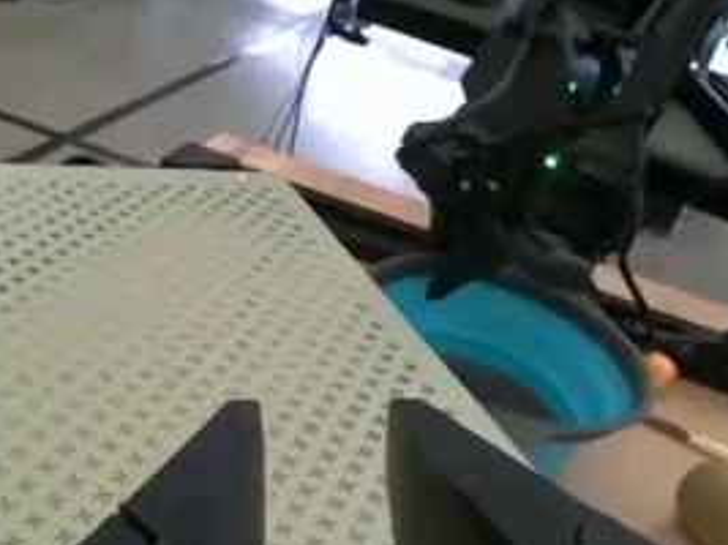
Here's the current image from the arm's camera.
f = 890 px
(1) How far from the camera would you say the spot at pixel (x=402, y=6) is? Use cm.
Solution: 128.0
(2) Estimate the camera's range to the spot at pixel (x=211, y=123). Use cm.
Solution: 345.6
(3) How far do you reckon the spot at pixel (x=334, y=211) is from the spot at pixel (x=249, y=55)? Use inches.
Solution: 143.6
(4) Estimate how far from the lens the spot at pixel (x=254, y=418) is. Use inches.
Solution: 4.0
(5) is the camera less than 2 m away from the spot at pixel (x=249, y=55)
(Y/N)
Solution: N
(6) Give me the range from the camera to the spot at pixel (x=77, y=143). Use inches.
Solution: 118.2
